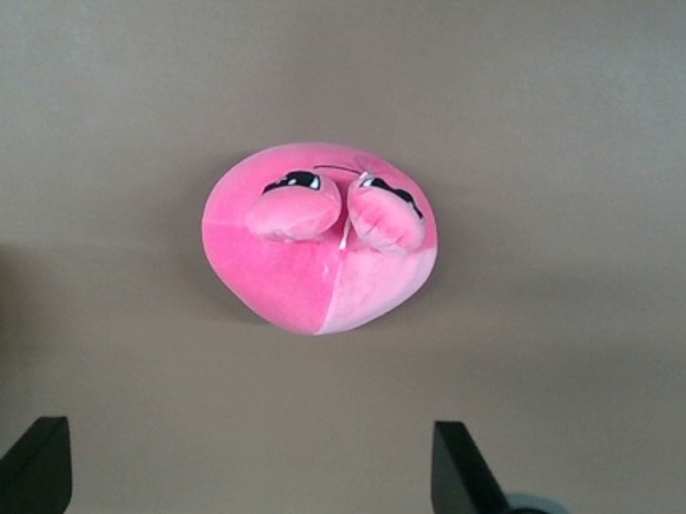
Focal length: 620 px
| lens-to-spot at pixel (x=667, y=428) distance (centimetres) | 61.1 |
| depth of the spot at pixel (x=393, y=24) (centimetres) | 52.7 |
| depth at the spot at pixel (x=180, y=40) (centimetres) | 51.9 |
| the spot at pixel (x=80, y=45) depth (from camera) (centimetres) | 51.5 |
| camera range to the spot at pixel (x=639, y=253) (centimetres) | 57.7 |
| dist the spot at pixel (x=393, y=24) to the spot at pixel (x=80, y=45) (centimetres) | 27.6 |
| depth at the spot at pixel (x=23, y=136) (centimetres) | 52.8 |
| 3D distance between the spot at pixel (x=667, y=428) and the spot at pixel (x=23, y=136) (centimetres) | 65.5 |
